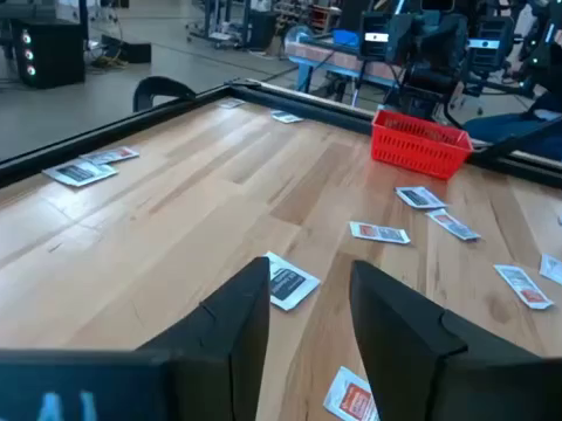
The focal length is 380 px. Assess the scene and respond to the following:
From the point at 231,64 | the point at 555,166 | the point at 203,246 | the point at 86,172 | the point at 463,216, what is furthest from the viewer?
the point at 231,64

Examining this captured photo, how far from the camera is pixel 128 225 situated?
1.178 ft

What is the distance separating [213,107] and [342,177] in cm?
31.0

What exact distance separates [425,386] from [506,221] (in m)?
0.516

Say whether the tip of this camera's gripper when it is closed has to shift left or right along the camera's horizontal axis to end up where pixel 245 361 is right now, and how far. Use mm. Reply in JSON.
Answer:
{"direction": "left", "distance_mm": 17}

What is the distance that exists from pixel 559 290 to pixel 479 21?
33.3cm

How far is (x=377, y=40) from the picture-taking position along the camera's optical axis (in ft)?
1.737

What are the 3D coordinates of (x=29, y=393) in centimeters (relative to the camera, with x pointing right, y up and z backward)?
(-2.3, -1.7, -3.4)

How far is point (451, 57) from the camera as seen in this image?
0.484 meters

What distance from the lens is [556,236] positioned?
490 millimetres

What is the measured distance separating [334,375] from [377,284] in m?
0.189

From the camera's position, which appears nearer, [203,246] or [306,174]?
[203,246]

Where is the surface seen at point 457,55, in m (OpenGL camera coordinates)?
(0.223, 0.196, -0.477)

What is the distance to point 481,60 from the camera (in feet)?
1.557

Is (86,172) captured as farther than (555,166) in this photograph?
No

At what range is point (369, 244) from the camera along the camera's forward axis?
394 mm

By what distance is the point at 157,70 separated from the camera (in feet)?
10.763

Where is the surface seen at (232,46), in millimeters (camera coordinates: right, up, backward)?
(-566, 1919, -4432)

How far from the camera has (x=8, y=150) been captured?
197.5cm

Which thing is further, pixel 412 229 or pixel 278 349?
pixel 412 229

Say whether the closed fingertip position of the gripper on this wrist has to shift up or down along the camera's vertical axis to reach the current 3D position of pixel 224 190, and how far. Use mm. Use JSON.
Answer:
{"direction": "up", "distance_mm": 44}

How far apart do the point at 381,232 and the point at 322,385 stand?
0.708 feet

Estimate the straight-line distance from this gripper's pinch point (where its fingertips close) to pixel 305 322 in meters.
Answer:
0.191

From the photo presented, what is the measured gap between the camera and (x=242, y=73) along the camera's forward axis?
364.0 cm

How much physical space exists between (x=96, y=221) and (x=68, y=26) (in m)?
3.168

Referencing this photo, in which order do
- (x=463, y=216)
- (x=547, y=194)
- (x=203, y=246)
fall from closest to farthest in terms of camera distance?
(x=203, y=246) → (x=463, y=216) → (x=547, y=194)

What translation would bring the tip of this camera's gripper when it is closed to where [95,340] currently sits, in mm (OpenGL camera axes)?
(-133, -65, -138)
